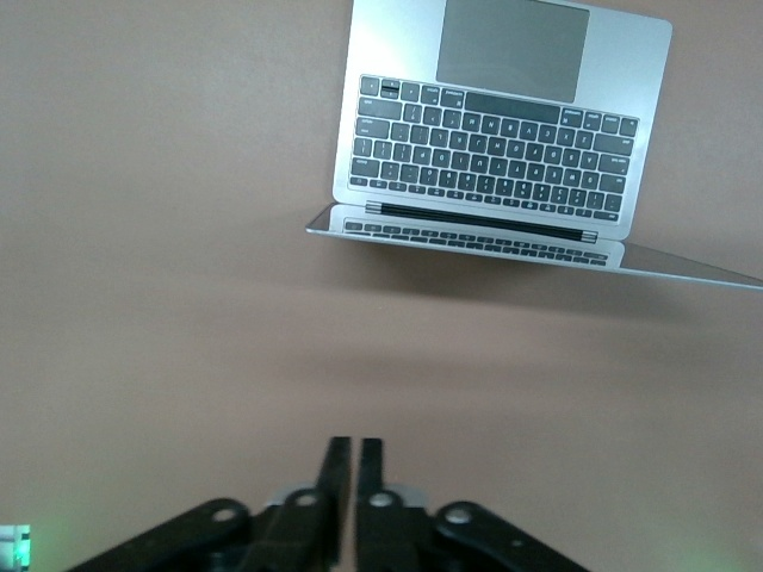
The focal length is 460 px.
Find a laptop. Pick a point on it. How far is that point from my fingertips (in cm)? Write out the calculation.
Where the fingertips would meet: at (356, 465), depth ≈ 16.4 cm
Laptop: at (496, 119), depth ≈ 44.0 cm
Ahead = object depth - fingertip depth = 44.0 - 16.4 = 27.6 cm
Right of the fingertips ≈ 11.7 cm
Down from the fingertips ≈ -22.6 cm
Straight-line distance = √(ahead² + right² + down²) = √(27.6² + 11.7² + (-22.6)²) = 37.5 cm
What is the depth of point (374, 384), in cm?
48.5
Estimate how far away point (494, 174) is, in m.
0.449
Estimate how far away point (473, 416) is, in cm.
49.7
